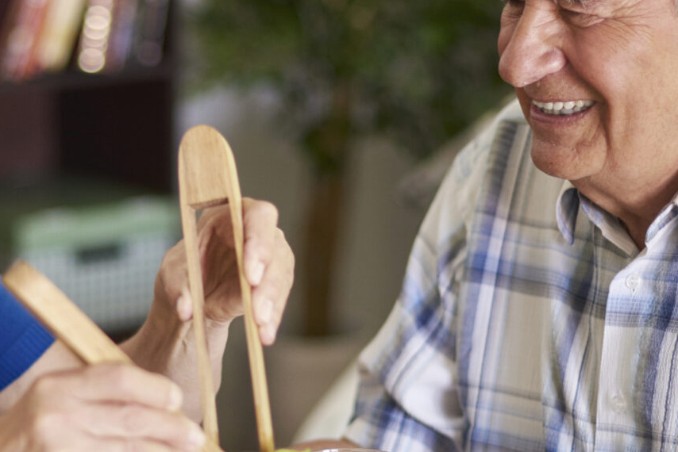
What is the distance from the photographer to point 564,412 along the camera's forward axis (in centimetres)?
159

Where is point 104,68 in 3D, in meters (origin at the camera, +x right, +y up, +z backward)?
(-0.53, 0.36, -3.25)

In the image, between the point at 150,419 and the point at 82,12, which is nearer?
the point at 150,419

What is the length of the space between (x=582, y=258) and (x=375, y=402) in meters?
0.30

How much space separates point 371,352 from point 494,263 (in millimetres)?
190

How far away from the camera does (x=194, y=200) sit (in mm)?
1232

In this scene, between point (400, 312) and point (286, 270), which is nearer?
point (286, 270)

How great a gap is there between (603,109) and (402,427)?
459 millimetres

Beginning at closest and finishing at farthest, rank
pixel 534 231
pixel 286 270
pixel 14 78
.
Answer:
pixel 286 270 < pixel 534 231 < pixel 14 78

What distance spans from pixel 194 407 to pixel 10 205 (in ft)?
4.92

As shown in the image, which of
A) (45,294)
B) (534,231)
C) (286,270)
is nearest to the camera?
(45,294)

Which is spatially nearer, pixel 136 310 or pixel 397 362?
pixel 397 362

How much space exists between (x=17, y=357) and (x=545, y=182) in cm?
63

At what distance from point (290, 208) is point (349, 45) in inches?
29.7

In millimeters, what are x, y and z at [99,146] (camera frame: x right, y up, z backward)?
(-591, 199, -3535)

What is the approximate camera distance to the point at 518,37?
1499 millimetres

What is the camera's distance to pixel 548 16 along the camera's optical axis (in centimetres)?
149

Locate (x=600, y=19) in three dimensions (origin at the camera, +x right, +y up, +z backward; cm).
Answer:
(26, 20, -147)

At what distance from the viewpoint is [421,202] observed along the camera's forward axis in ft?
10.9

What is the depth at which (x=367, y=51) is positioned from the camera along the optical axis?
3.43 m

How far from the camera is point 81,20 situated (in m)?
3.21

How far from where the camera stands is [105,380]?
0.98 m

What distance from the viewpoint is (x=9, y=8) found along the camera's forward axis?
3134 mm
